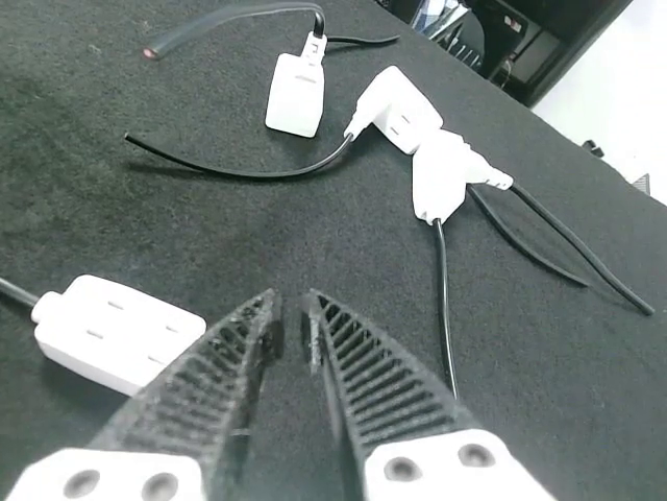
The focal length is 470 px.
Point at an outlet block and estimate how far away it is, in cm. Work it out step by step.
Pixel: (109, 329)
Edges: (93, 380), (132, 288)
Size in pixels = √((132 - 93)² + (380 - 288)²) = 100 px
Real size ≈ 3.3 cm
Depth = focal length · real size / size in pixels = 470 · 3.3 / 100 = 15.5 cm
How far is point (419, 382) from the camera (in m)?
0.10
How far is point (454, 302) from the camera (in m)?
0.25
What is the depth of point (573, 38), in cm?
120.4
